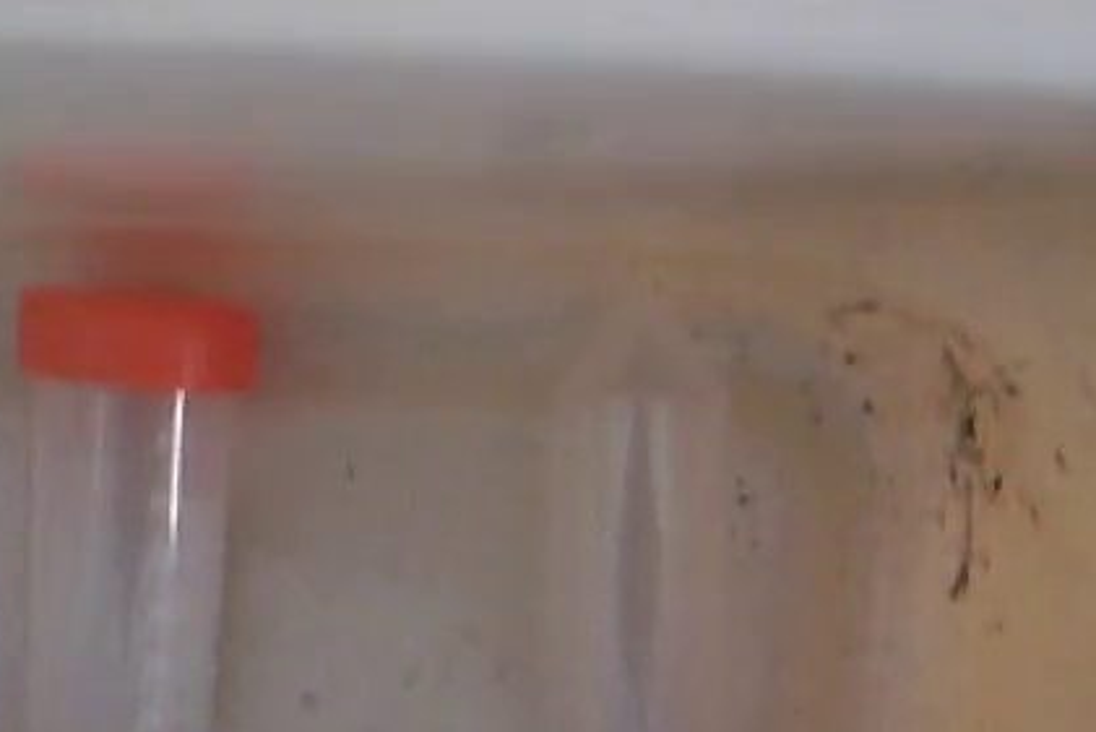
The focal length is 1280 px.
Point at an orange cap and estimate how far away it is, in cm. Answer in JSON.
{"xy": [92, 334], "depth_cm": 19.2}
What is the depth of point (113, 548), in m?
0.208
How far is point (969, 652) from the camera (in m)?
0.220
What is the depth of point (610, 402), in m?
0.208
